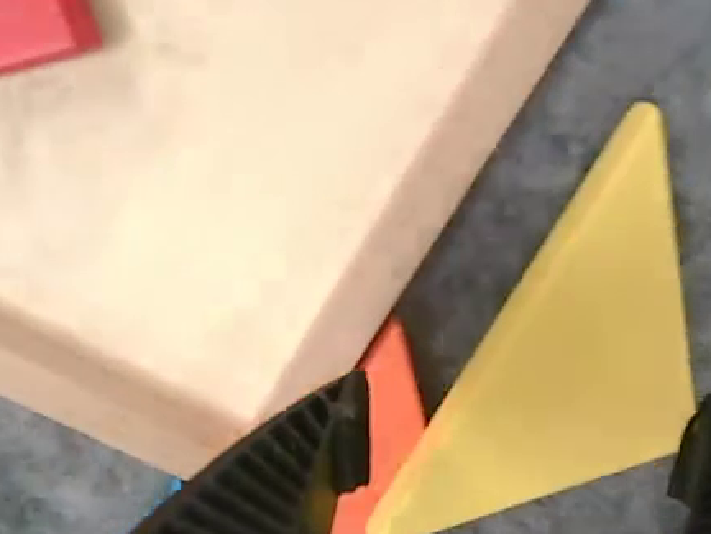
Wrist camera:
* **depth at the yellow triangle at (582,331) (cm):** 14.0
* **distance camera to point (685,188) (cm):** 13.7
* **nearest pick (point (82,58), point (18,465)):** point (82,58)
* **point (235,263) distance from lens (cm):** 14.4
